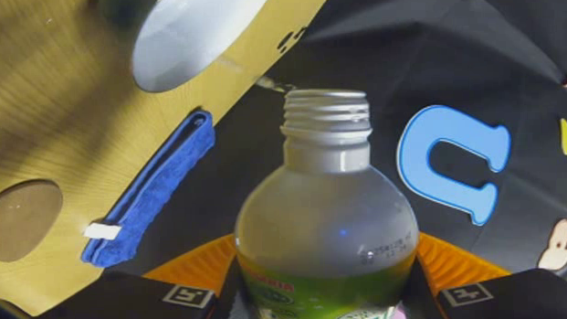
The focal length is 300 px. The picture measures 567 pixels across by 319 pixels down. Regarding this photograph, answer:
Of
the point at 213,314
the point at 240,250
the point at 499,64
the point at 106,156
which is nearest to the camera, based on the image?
the point at 213,314

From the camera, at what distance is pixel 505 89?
1.590ft

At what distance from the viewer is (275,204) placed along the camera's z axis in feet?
0.279

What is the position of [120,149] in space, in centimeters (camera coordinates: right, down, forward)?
(-14.2, -0.5, 22.5)

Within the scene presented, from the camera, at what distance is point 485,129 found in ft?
1.706

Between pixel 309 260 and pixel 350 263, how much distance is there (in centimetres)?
1.1

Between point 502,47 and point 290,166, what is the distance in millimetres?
653

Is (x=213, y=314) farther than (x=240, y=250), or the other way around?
(x=240, y=250)

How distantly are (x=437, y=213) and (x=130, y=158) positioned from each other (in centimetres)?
58.3

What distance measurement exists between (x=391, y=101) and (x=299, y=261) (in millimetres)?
568

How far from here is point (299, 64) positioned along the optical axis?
60.6cm

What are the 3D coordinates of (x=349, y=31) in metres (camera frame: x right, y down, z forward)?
(0.136, -0.309, 0.555)

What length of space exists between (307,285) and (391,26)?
611 mm

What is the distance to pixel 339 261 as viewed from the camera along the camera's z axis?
7.3cm

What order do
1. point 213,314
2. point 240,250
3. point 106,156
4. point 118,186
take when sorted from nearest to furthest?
point 213,314 < point 240,250 < point 106,156 < point 118,186

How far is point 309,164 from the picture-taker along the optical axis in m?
0.084

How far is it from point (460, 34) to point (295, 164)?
61.4 centimetres

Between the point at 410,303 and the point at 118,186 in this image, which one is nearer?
the point at 410,303

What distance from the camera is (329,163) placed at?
8.2cm

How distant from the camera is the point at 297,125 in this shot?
3.36 inches

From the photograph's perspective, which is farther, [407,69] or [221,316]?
[407,69]

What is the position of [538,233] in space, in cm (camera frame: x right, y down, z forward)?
(64.9, 26.0, 52.7)

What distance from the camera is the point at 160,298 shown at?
0.231 ft
